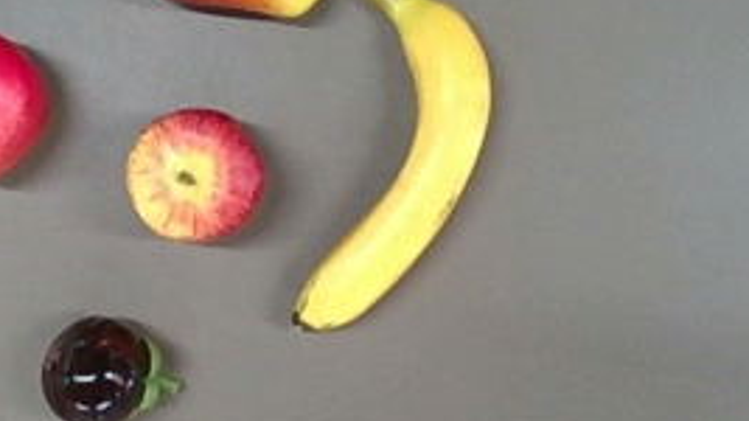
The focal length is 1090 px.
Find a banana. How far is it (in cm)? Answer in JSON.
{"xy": [450, 68], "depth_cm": 55.8}
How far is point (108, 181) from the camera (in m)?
0.61
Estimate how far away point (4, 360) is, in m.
0.64
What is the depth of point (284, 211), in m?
0.61
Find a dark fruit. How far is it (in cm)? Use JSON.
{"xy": [108, 374], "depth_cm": 58.5}
